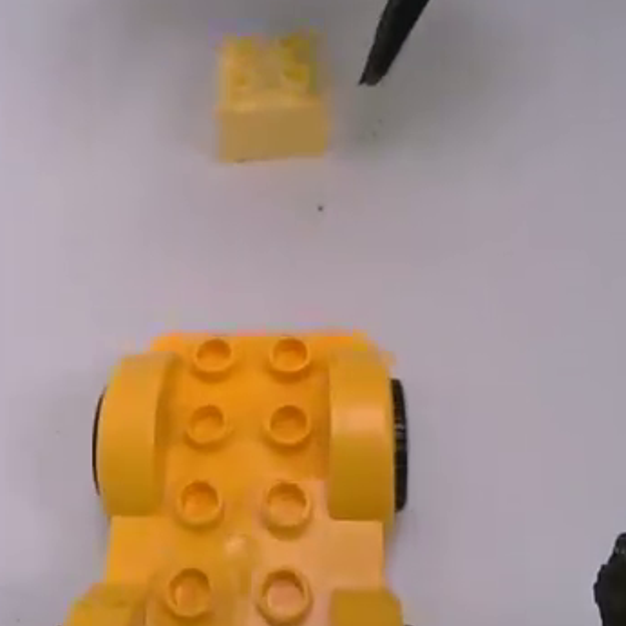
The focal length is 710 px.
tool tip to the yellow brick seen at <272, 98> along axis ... 0.142 metres
